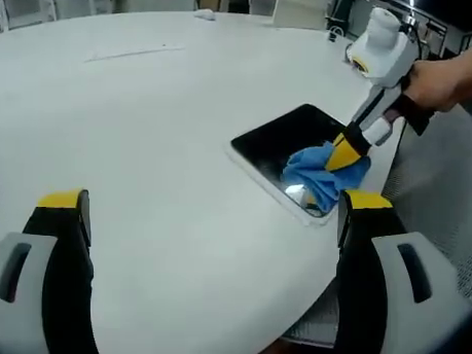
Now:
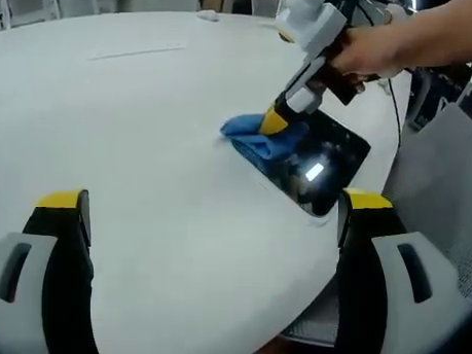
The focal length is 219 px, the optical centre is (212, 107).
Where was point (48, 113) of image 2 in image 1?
[47, 115]
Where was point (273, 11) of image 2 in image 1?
[269, 10]
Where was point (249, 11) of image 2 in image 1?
[246, 10]
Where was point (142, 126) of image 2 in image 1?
[141, 126]
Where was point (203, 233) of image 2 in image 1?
[204, 233]
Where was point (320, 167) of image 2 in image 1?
hidden
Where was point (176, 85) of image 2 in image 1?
[174, 85]
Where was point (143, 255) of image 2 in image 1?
[144, 257]
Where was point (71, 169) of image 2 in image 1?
[70, 170]
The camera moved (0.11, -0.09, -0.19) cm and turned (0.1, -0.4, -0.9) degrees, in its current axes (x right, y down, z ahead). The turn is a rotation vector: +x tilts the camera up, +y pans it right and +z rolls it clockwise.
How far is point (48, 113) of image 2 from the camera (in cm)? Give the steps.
Match in image 1: (47, 115)
Lens distortion: too large to triangulate
Depth by eye ≈ 30.1 cm
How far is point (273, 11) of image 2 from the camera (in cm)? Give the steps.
Match in image 1: (269, 10)
Lens distortion: too large to triangulate
Depth by eye ≈ 158.2 cm
